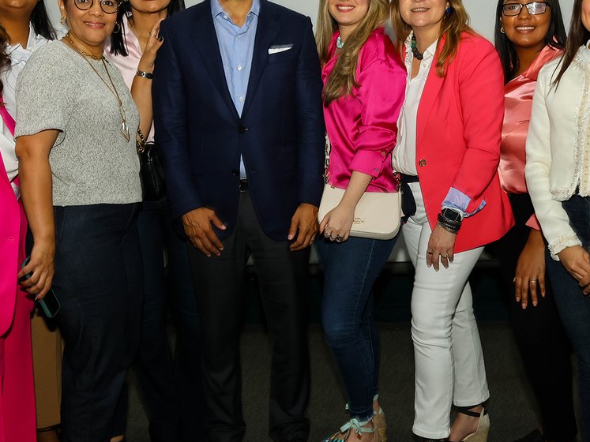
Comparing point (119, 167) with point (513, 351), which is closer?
point (119, 167)

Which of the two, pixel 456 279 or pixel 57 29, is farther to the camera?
pixel 57 29

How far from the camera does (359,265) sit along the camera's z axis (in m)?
2.83

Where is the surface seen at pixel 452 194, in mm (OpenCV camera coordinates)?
(483, -81, 2545)

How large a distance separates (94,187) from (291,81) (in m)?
0.72

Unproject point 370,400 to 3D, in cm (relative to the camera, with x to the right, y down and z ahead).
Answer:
(27, 64, 301)

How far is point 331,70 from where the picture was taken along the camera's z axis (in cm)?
289

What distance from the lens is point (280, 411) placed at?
3.02 m

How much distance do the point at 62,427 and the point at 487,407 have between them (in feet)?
5.45

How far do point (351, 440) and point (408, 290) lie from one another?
172 cm

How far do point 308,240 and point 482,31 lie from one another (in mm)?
2149

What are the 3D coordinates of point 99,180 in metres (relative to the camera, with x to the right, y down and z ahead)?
(-0.57, -0.12, 2.55)

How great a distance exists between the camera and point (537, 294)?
8.44 feet

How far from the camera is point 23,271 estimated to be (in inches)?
97.3

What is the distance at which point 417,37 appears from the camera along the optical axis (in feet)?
8.93

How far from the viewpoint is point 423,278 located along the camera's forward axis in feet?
8.80

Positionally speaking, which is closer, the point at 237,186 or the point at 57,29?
the point at 237,186

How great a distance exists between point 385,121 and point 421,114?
0.16 metres

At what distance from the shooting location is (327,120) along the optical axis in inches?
114

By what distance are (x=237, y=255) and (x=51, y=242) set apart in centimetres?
61

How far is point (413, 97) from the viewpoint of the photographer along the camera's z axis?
2.66 metres
